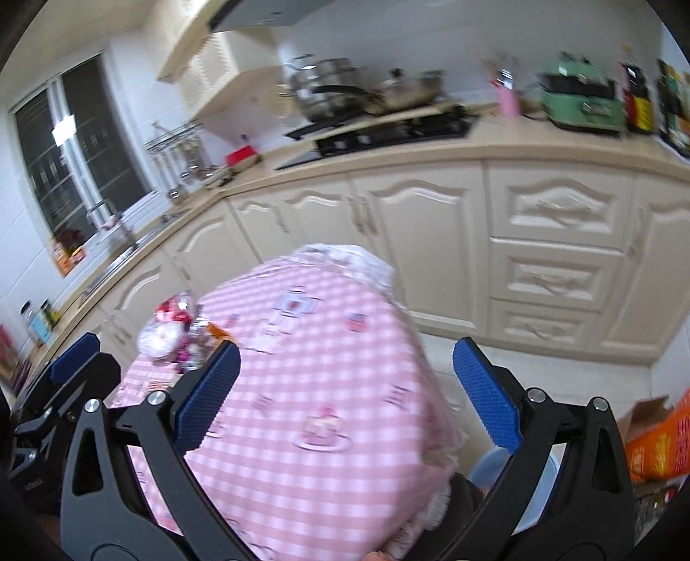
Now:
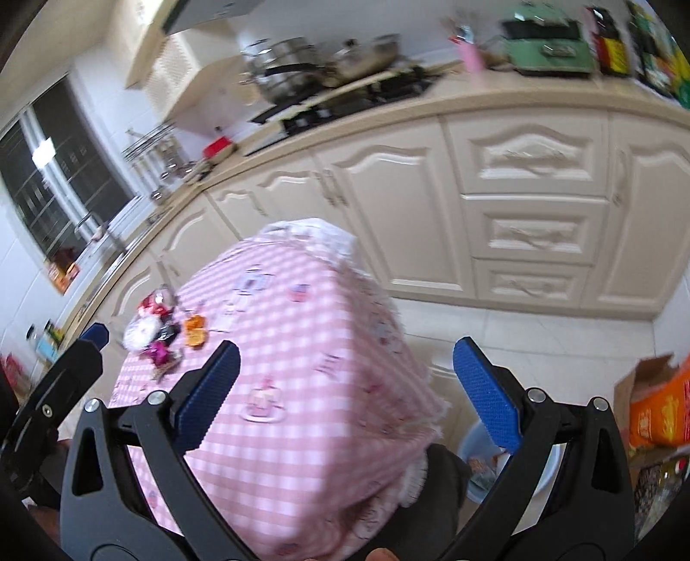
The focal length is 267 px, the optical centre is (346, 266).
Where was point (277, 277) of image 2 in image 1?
[326, 302]
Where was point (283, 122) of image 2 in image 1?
[316, 141]
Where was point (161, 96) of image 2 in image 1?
[193, 94]
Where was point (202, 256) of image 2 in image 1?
[215, 263]
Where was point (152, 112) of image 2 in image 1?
[181, 108]
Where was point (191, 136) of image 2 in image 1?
[216, 140]
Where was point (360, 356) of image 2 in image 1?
[424, 389]
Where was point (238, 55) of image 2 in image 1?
[277, 66]
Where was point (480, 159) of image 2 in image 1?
[513, 205]
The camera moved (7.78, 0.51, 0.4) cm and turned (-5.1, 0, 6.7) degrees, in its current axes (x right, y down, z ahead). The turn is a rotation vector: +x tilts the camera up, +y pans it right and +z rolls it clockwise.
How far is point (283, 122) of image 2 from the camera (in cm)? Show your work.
Match in image 1: (316, 141)
Lens distortion: too large to triangulate
Estimated depth ≈ 95.1 cm
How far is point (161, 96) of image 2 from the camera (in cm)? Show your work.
Match in image 1: (193, 94)
Lens distortion: too large to triangulate
Estimated depth ≈ 116.6 cm
